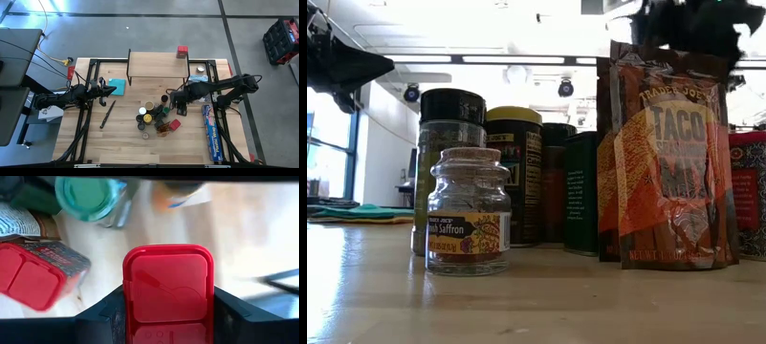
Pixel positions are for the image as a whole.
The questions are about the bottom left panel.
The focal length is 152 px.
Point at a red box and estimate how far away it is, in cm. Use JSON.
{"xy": [168, 286], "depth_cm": 7.6}
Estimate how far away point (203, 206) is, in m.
0.224
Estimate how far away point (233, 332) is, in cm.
6.4
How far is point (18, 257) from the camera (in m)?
0.142
